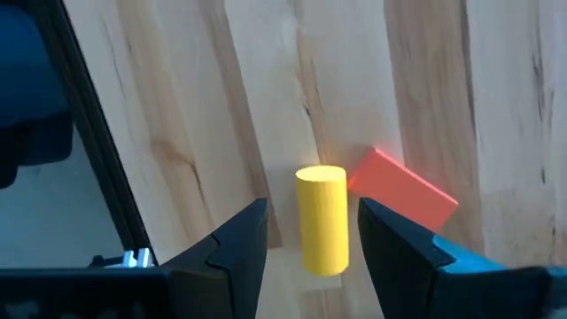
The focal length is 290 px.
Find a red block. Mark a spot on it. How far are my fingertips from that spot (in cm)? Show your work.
Where the fingertips would meet: at (316, 209), depth ≈ 10.9 cm
Red block: at (383, 181), depth ≈ 17.7 cm
Ahead = object depth − fingertip depth = 17.7 − 10.9 = 6.8 cm
Right of the fingertips ≈ 4.8 cm
Down from the fingertips ≈ -0.6 cm
Total distance = √(ahead² + right² + down²) = √(6.8² + 4.8² + (-0.6)²) = 8.3 cm
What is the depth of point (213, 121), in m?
0.184
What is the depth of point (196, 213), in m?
0.201
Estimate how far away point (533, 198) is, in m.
0.182
